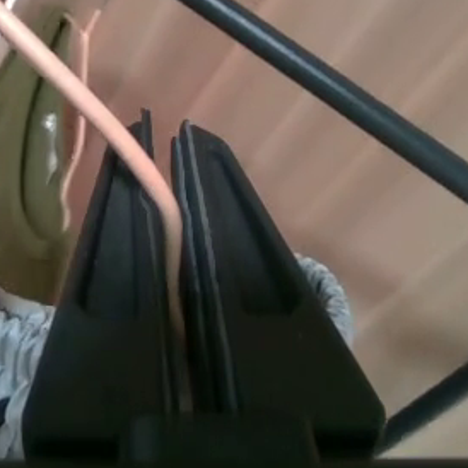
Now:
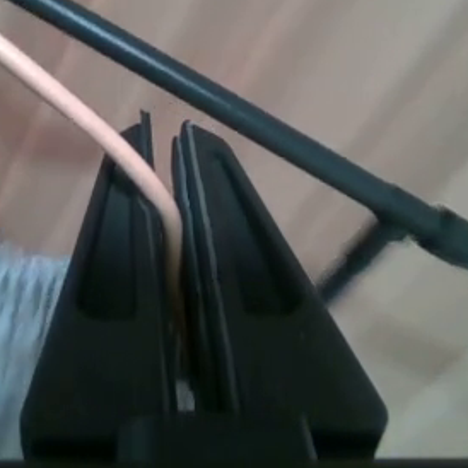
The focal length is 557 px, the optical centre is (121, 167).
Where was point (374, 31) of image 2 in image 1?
out of view
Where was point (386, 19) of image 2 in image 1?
out of view
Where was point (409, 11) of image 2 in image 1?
out of view
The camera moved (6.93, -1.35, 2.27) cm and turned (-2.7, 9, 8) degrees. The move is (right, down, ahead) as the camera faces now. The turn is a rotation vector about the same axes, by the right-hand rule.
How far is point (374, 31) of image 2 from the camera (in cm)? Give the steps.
Match in image 1: out of view, so can't triangulate
Estimated depth ≈ 54.2 cm
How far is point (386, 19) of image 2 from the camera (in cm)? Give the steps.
Match in image 1: out of view, so can't triangulate
Estimated depth ≈ 53.6 cm
